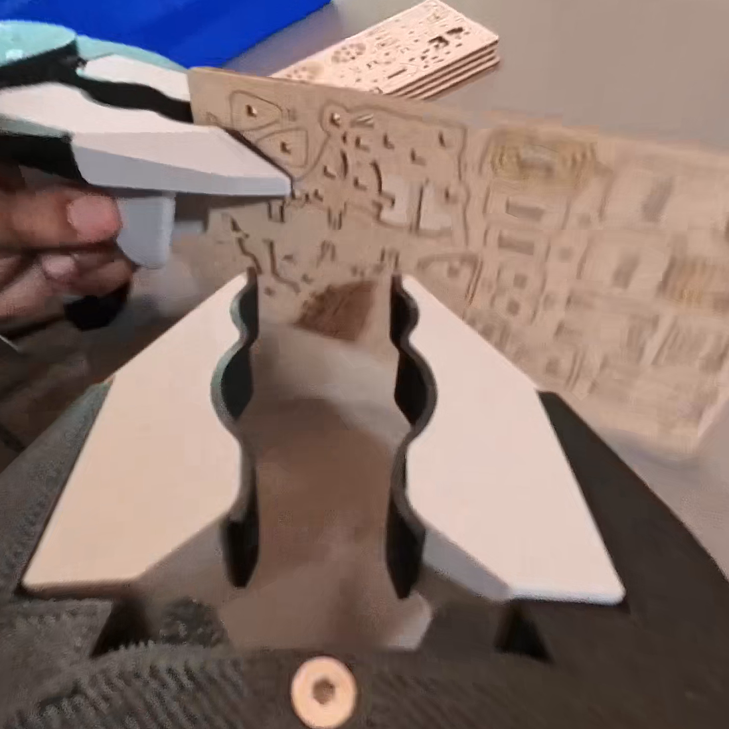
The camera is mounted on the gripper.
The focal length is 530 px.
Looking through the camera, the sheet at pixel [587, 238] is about 132 mm away.
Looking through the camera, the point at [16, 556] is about 65 mm away.
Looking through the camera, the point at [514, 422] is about 89 mm away.
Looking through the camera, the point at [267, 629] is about 171 mm away.
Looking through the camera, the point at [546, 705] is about 53 mm away.
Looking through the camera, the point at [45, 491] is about 72 mm away.
